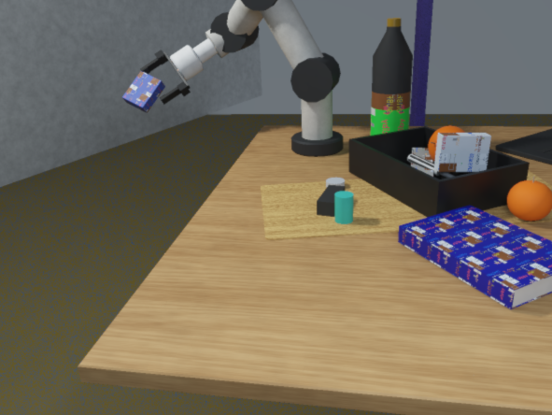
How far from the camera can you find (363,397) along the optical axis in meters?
0.560

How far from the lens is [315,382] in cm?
57.4

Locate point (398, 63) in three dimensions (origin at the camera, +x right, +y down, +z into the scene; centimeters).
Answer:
(26.6, -31.4, 115.4)

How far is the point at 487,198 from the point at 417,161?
163mm

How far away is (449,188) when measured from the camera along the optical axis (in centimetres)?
90.5

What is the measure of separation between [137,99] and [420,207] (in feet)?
2.648

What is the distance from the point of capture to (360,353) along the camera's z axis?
61.4 cm

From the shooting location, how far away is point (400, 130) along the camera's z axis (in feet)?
3.991

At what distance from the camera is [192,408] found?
70.63 inches

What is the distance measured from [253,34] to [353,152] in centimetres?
49.7

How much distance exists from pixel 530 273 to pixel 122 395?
1570mm

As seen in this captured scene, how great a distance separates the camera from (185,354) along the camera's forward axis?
2.056ft

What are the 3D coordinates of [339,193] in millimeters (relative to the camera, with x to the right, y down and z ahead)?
(112, -25, 932)

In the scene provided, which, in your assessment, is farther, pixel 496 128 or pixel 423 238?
pixel 496 128

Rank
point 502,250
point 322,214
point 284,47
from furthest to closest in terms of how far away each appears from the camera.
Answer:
point 284,47 → point 322,214 → point 502,250

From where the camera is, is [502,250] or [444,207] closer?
[502,250]

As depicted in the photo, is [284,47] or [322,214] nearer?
[322,214]

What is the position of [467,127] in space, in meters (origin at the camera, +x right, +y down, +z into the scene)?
(0.532, -0.222, 1.473)

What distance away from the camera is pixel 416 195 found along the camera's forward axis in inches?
37.75

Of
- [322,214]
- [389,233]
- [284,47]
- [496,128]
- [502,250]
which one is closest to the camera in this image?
[502,250]

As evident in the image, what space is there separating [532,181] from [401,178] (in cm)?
22.2

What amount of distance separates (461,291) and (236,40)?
3.013ft

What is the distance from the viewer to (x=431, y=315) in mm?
677
